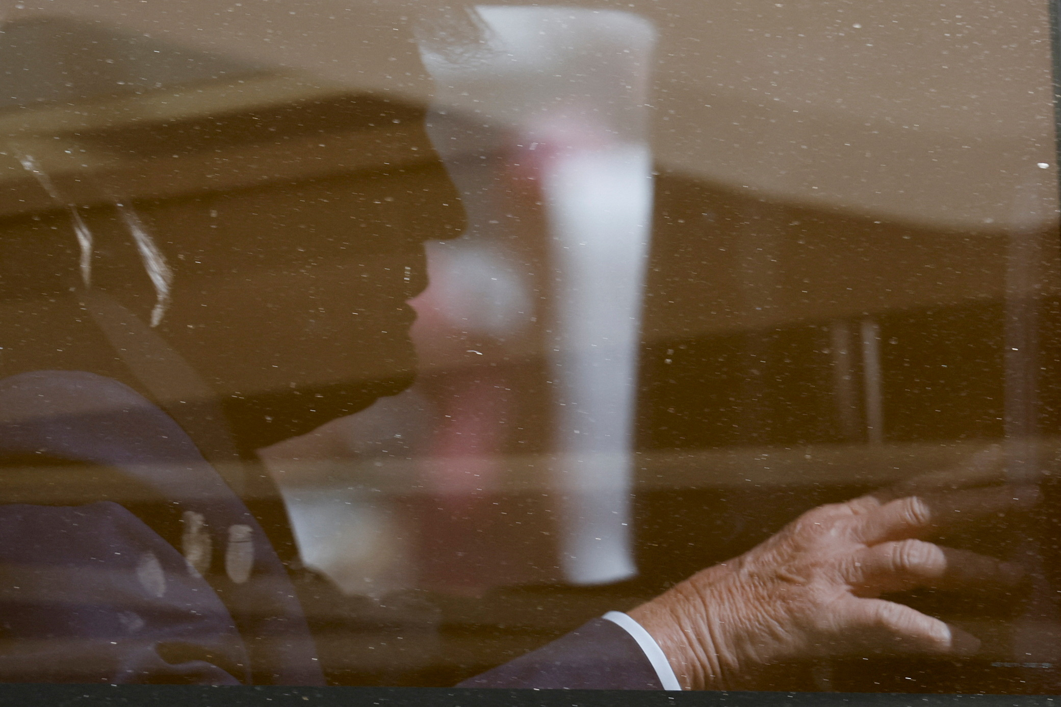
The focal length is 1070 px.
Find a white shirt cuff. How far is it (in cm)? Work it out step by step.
Location: (647, 649)
Endpoints: (618, 611), (679, 689)
Apparent size = sqrt((679 - 618)**2 + (689 - 611)**2) = 99 px
Real size ~ 5.2 cm
Depth = focal length * real size / apparent size = 1070 * 5.2 / 99 = 56.2 cm
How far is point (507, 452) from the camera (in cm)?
56.8
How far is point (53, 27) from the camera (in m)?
0.59
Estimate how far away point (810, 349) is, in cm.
55.3
